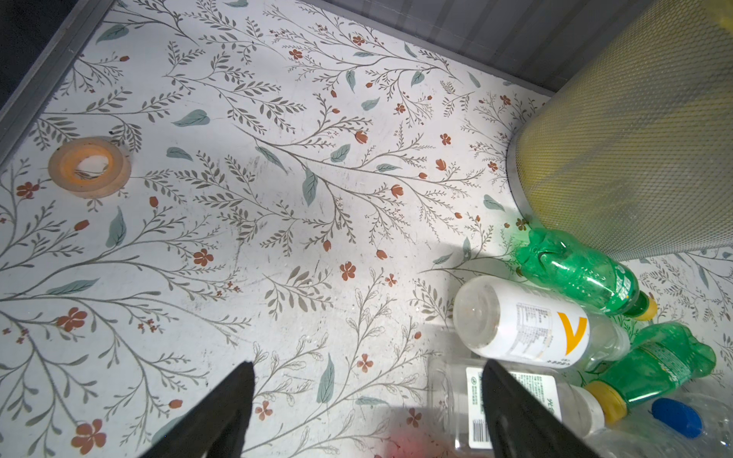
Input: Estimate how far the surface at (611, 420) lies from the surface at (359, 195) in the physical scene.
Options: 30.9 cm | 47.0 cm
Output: 30.9 cm
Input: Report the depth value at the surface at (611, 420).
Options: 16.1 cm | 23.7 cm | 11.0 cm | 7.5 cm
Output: 23.7 cm
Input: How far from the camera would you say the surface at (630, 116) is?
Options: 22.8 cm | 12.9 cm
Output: 22.8 cm
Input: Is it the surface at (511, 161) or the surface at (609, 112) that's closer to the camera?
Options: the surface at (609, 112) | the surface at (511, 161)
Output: the surface at (609, 112)
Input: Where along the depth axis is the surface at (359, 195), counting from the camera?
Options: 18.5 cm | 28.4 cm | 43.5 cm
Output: 28.4 cm
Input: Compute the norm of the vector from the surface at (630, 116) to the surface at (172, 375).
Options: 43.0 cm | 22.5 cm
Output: 43.0 cm
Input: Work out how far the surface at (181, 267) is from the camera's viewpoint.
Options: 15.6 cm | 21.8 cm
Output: 21.8 cm
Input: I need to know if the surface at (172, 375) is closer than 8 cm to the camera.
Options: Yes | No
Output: No
